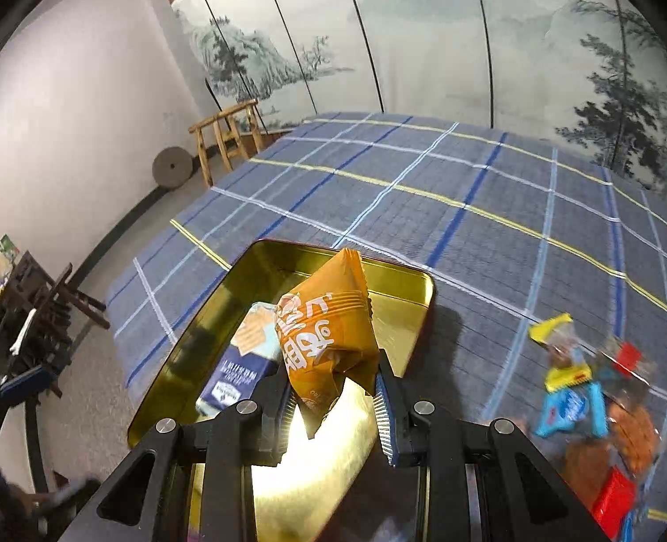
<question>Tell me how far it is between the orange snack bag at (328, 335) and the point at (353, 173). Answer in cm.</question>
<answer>Close to 35.2 cm.</answer>
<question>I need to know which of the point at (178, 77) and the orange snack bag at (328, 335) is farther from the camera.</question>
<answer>The point at (178, 77) is further away.</answer>
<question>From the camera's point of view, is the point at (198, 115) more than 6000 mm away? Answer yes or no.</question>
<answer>no</answer>
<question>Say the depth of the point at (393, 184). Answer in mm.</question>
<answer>I'd say 355 mm.</answer>
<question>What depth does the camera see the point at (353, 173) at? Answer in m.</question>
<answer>It's 0.399 m away.</answer>
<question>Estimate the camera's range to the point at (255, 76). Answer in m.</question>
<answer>It's about 1.380 m away.</answer>
